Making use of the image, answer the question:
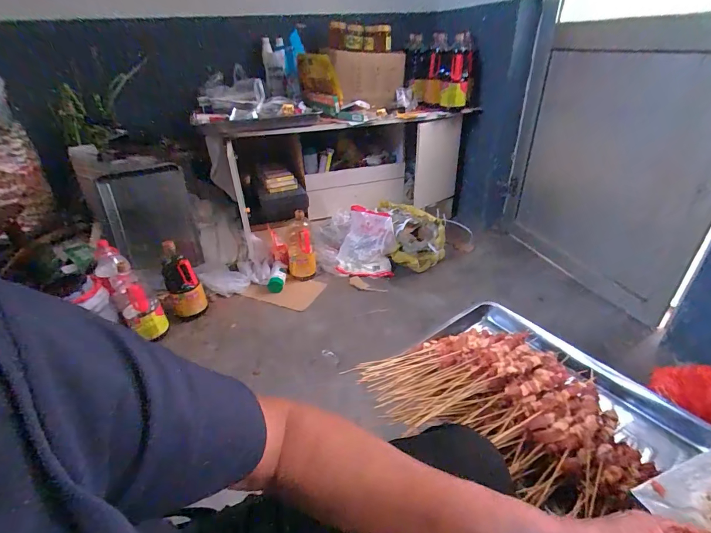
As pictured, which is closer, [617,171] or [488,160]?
[617,171]

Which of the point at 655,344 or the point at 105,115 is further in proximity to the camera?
the point at 105,115

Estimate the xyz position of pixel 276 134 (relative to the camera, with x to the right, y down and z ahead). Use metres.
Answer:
(-0.306, -0.506, 1.395)

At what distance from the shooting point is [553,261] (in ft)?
4.910

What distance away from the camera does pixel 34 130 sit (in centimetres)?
131.9

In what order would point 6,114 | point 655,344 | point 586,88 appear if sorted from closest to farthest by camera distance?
point 655,344 → point 6,114 → point 586,88

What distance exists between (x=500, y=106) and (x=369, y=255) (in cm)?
85.0

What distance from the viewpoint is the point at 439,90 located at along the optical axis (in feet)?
4.844

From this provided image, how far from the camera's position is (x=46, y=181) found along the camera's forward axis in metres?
1.364

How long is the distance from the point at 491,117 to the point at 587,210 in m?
0.562

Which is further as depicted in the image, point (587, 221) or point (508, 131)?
point (508, 131)

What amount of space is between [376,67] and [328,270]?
0.933 meters

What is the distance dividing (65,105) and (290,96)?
82.5 centimetres

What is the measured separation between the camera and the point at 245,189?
5.076 feet

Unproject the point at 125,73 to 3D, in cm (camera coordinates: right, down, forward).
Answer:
(-82.7, -69.4, 130.6)

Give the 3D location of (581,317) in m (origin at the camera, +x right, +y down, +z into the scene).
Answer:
(0.814, 0.185, 1.309)

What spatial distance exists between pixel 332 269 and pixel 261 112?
65.8 cm

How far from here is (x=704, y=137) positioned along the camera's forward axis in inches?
40.30

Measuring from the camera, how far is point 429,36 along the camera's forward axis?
1503 millimetres

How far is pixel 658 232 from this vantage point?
117.0cm

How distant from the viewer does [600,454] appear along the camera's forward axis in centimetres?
51.1

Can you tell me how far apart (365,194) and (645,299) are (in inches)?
44.64

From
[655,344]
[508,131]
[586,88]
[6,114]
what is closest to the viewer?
[655,344]
